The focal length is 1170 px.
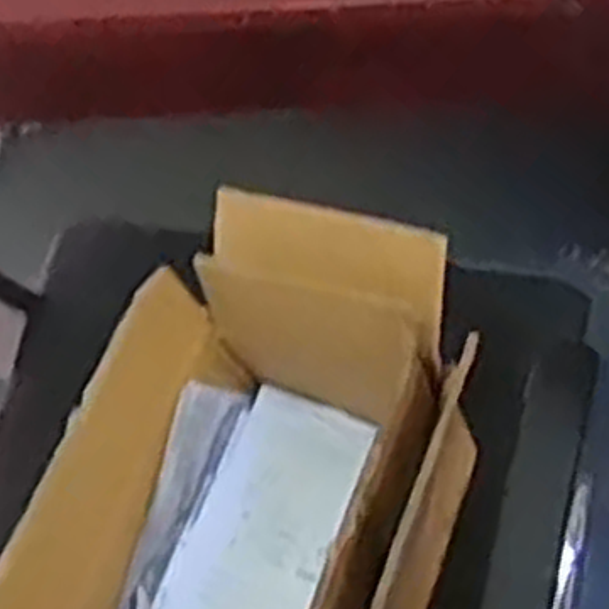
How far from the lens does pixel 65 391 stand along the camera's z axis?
3.417 feet

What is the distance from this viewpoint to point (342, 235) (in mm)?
741

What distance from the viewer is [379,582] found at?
685 mm

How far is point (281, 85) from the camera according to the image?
0.885 meters

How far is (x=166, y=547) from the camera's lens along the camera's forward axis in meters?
0.824

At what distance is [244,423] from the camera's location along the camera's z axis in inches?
34.52

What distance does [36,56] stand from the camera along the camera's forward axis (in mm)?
871

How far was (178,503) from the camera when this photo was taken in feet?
2.685

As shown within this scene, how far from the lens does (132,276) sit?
3.426ft
